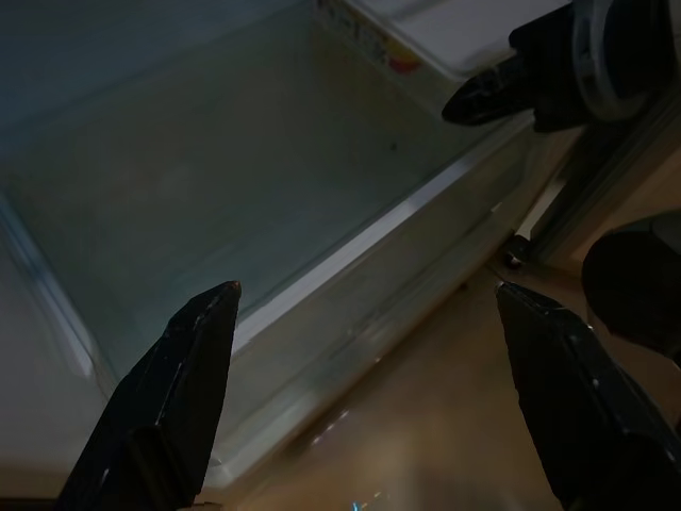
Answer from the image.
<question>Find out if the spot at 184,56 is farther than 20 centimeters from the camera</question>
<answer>Yes</answer>
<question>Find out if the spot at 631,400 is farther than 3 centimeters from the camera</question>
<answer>Yes</answer>
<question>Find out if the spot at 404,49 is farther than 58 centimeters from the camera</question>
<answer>No</answer>
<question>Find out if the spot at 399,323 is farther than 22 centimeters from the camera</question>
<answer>Yes</answer>
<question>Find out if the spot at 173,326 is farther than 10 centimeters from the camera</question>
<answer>No</answer>
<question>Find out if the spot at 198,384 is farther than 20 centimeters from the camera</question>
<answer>No</answer>
